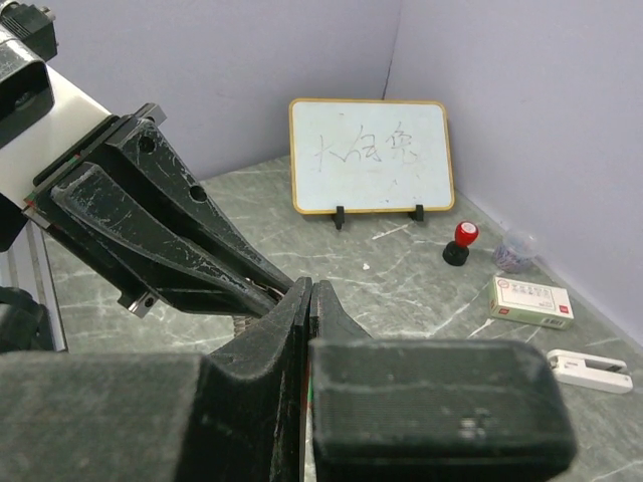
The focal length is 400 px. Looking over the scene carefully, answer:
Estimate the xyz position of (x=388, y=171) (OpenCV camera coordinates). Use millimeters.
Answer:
(108, -122, 721)

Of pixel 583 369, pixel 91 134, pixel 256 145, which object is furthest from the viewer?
pixel 256 145

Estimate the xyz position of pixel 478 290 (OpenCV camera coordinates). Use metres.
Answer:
(0.243, 0.085, 0.639)

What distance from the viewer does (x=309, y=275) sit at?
630 millimetres

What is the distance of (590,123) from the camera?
563 millimetres

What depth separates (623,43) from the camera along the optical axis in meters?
0.497

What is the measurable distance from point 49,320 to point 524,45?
31.49 inches

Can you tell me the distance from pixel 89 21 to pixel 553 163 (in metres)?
0.708

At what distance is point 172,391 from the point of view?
35 mm

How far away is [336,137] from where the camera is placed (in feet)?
2.341

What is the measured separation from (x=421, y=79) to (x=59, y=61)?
2.049 ft

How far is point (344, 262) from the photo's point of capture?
0.654 m

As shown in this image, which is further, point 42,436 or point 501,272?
point 501,272

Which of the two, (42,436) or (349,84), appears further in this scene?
(349,84)

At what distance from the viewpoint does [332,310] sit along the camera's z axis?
0.112 m

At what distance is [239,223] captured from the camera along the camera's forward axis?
69.3 cm

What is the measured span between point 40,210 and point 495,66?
69.2 cm

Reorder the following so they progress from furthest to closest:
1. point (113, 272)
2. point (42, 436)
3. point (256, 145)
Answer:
point (256, 145)
point (113, 272)
point (42, 436)

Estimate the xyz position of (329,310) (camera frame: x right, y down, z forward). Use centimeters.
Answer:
(0.0, 2.0, 11.1)

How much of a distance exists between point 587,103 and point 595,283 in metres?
0.287

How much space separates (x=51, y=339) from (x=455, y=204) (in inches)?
27.57

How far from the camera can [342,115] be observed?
2.363 feet

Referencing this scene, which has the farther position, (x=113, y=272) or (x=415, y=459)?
(x=113, y=272)
